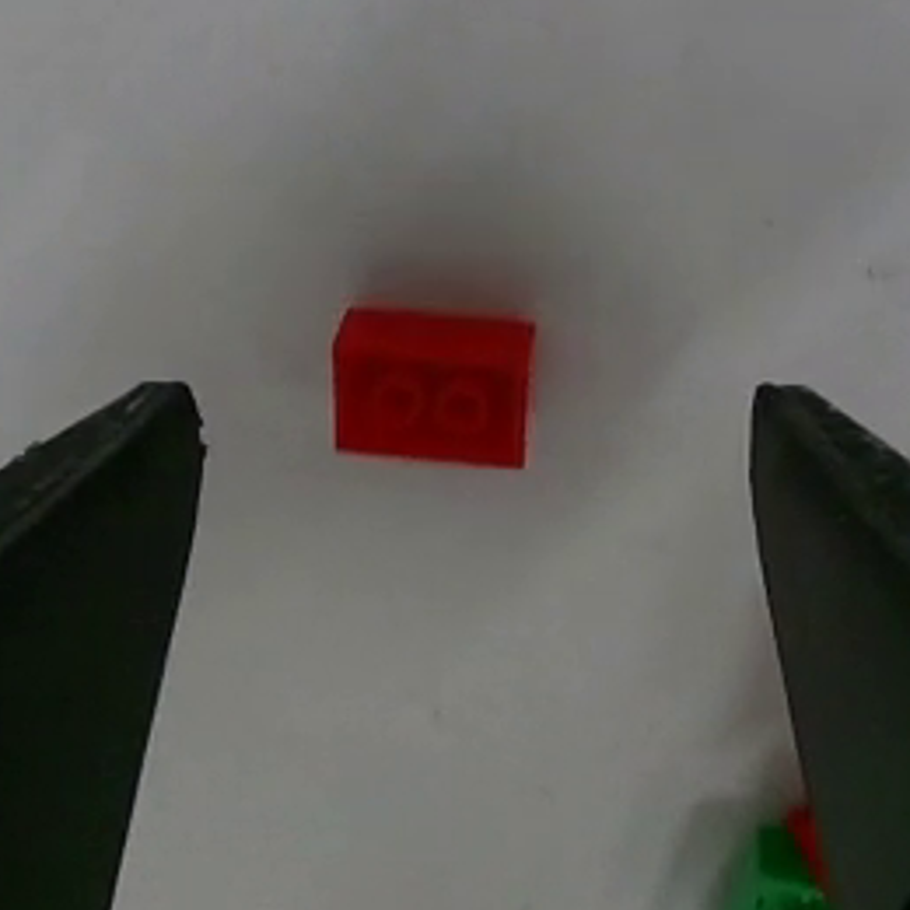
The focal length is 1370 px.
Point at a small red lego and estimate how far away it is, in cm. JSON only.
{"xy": [439, 379], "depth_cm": 16.5}
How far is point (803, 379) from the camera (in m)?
0.170
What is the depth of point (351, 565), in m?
0.191
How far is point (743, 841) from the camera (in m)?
0.207
